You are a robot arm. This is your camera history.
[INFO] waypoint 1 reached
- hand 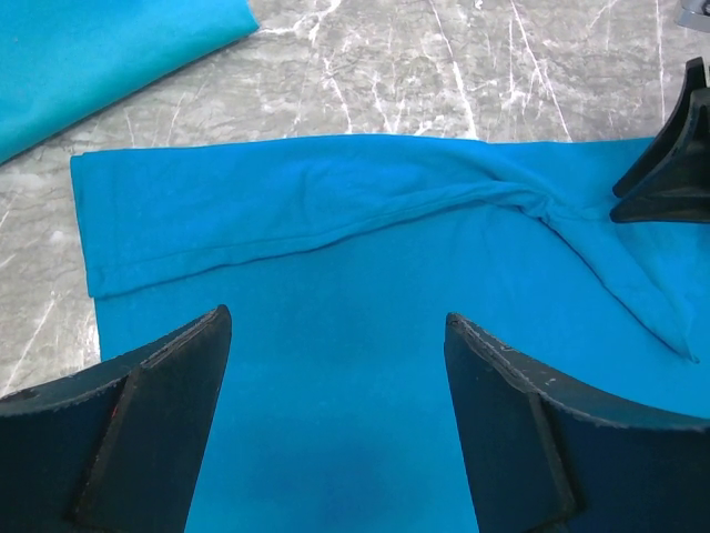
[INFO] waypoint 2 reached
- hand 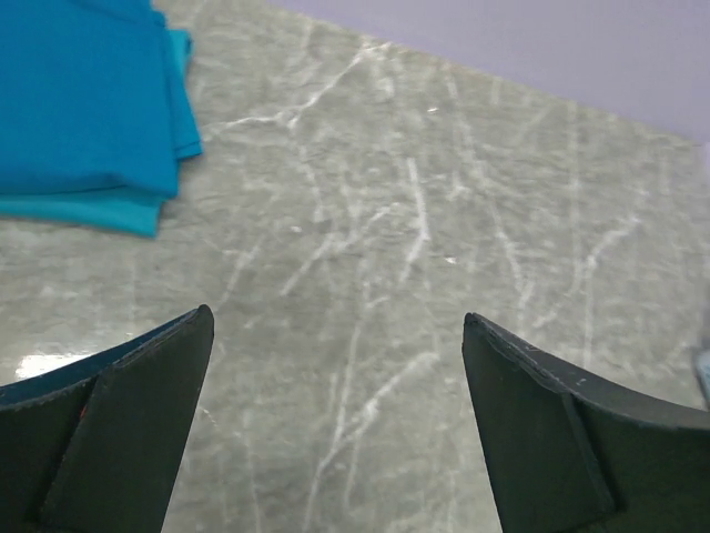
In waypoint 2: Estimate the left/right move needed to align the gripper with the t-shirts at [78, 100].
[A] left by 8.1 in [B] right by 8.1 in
[A] left by 8.1 in

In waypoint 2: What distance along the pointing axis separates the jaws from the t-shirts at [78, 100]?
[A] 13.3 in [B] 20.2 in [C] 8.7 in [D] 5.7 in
[C] 8.7 in

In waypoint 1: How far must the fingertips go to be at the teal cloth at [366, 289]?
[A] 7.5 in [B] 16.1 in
[A] 7.5 in

